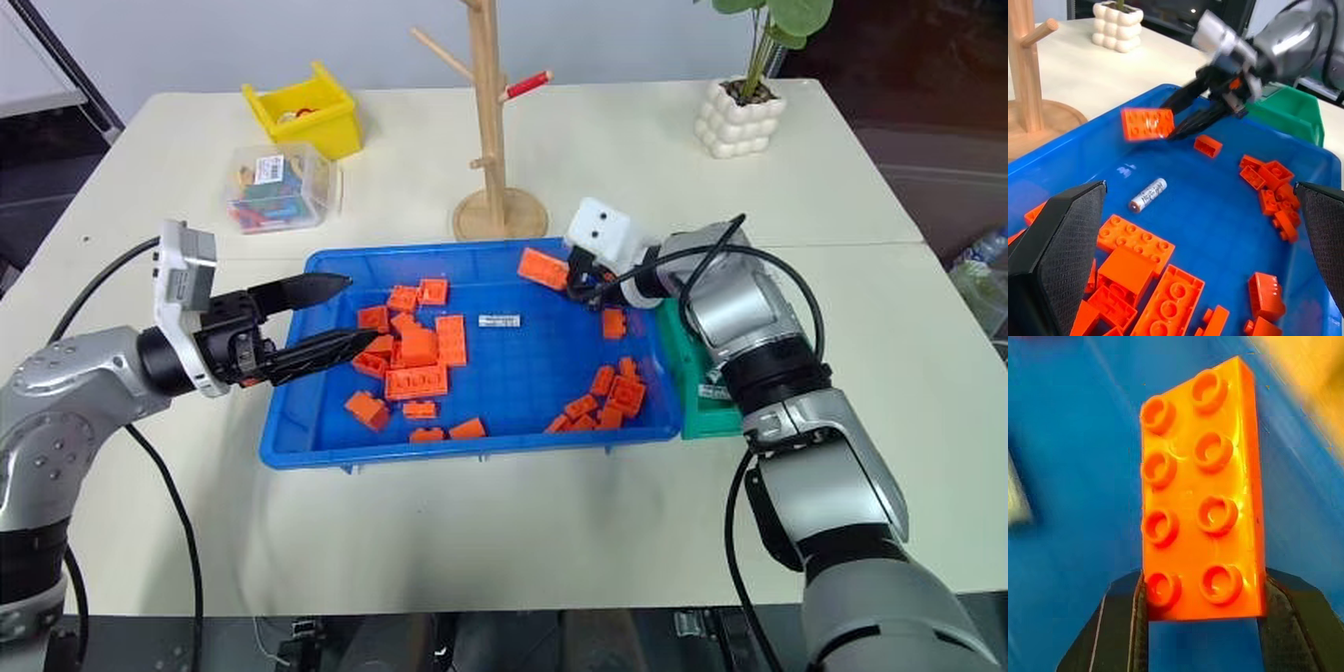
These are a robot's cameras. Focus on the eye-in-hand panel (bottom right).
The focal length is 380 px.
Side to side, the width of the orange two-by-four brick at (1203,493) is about 30 millimeters.
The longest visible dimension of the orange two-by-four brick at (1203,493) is 60 millimeters.
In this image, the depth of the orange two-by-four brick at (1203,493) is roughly 93 millimeters.
